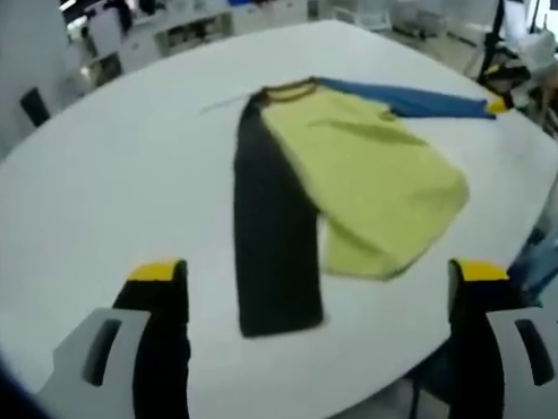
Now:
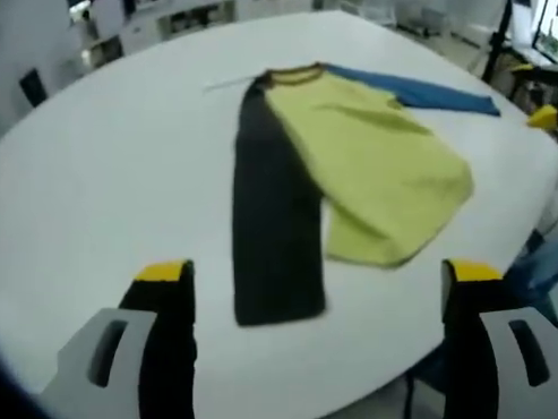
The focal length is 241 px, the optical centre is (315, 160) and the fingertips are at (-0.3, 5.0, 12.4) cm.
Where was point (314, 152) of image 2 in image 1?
[309, 169]
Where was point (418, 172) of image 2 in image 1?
[412, 185]
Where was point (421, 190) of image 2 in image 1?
[415, 203]
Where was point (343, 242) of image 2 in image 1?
[339, 257]
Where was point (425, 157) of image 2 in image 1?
[419, 169]
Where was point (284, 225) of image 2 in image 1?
[282, 242]
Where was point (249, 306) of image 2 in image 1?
[252, 318]
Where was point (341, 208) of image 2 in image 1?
[336, 224]
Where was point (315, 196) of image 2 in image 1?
[311, 212]
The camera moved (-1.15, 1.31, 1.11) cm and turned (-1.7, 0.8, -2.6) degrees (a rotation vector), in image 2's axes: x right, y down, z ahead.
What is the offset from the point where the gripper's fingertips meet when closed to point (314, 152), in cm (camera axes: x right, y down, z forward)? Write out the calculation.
Same point in image 1: (309, 169)
Lens distortion: small
Without the rotation = (309, 169) rotated by (1.7, -0.8, 2.6) degrees = (305, 161)
Parallax in x = 305 - 314 = -9 px, too small to triangulate
Depth ≈ 33.1 cm
Right of the camera ≈ -0.3 cm
Down from the camera ≈ -1.2 cm
Offset = (right, down, depth) - fingertips = (-0.3, -1.2, 33.1) - (-0.3, 5.0, 12.4) = (0.0, -6.2, 20.7) cm
If I closed now, would that point be between the fingertips? no
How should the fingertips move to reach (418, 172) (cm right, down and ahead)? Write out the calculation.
Same point in image 1: (412, 185)
Lens distortion: too large to triangulate
Depth ≈ 30.9 cm
Right of the camera ≈ 14.0 cm
Down from the camera ≈ 1.6 cm
Offset = (right, down, depth) - fingertips = (14.0, 1.6, 30.9) - (-0.3, 5.0, 12.4) = (14.3, -3.4, 18.5) cm
If I closed now, would that point be between the fingertips? no
